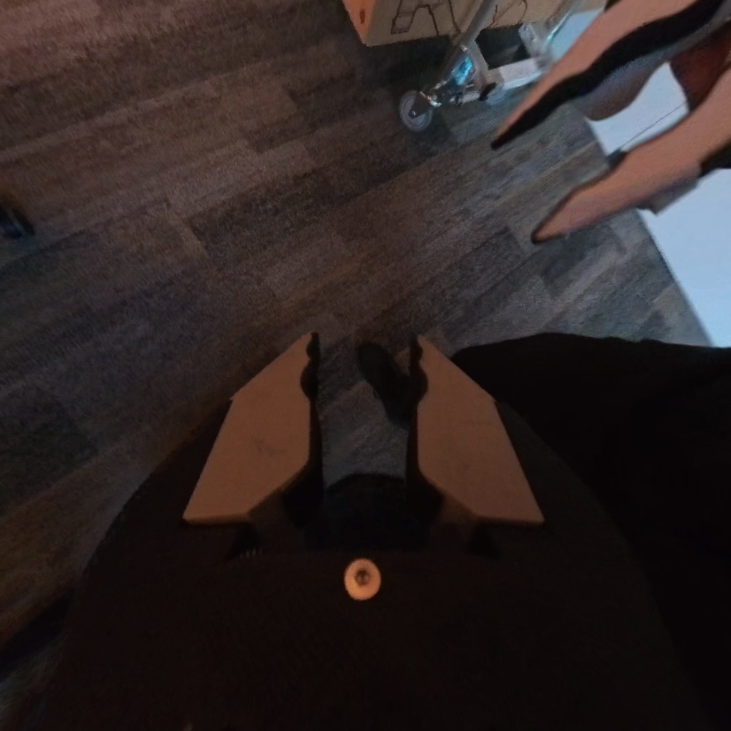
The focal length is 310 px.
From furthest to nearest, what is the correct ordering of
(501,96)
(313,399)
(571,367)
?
1. (501,96)
2. (571,367)
3. (313,399)

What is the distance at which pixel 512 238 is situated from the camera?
1.199m

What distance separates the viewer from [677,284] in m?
1.452

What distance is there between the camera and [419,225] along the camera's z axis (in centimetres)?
108.5

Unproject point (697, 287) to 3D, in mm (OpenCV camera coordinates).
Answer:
(1522, -357, 1406)

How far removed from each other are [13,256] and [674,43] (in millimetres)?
1181

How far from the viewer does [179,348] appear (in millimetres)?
840

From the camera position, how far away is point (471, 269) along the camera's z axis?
113.3cm

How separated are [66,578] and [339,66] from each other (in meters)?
1.684

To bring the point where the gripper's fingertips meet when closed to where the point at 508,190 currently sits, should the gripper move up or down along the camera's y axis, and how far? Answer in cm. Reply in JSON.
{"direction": "up", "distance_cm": 67.7}

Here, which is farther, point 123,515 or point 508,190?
point 508,190

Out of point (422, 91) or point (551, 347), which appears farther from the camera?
point (422, 91)

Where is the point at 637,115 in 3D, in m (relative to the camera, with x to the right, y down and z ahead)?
(1.112, -1.022, 1.256)

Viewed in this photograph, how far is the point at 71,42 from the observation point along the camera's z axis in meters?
0.821

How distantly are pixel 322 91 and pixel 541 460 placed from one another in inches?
52.85

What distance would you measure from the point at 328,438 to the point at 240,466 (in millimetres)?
889

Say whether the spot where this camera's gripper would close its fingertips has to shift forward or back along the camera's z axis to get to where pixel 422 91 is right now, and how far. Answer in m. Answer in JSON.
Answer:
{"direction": "forward", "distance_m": 0.826}

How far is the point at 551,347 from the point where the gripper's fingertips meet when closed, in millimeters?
258

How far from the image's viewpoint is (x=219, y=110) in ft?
3.016

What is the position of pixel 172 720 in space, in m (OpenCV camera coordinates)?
(-0.023, 0.043, 0.037)

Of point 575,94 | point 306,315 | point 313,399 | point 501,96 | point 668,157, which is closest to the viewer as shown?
point 313,399

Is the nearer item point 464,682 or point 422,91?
point 464,682

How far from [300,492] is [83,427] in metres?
0.988

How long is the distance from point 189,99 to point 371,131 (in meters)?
0.561

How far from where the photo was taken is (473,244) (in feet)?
3.752

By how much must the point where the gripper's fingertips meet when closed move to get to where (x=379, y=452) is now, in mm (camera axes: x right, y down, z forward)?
(43, 293, 824)

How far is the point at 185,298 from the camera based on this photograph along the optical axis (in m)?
0.854
